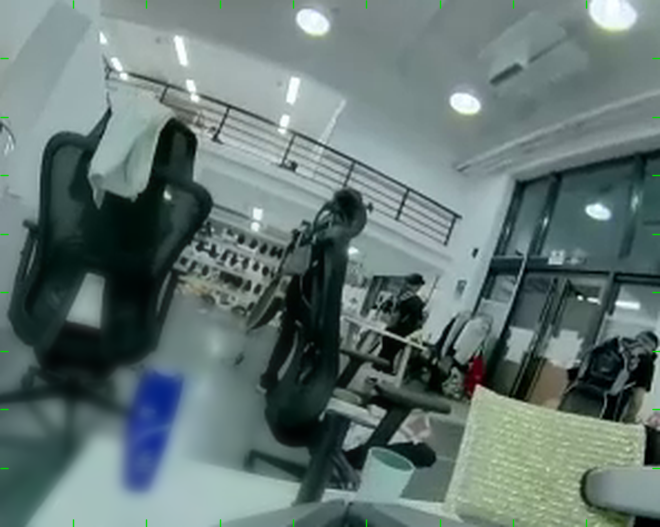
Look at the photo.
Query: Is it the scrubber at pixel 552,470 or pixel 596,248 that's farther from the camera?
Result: pixel 596,248
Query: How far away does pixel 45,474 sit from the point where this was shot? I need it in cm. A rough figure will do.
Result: 75 centimetres
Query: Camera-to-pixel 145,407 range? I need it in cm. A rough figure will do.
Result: 35 centimetres
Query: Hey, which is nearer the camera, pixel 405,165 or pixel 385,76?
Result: pixel 385,76
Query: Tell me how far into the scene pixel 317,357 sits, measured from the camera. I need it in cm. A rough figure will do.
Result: 99 centimetres
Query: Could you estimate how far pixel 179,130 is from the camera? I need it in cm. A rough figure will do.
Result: 96 centimetres
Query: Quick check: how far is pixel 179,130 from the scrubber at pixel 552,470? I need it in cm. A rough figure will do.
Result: 112 centimetres
